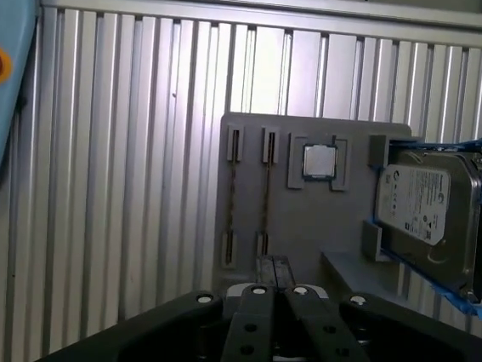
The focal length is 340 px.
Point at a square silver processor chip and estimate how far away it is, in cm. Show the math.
Location: (318, 160)
Endpoints: (319, 145), (319, 178)
Size in pixels = 178 − 145 = 33 px
True size ≈ 3.4 cm
Depth = focal length × true size ÷ size in pixels = 340 × 3.4 ÷ 33 = 35.0 cm
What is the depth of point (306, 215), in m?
0.362
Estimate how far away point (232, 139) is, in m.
0.337
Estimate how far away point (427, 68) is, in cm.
37.0
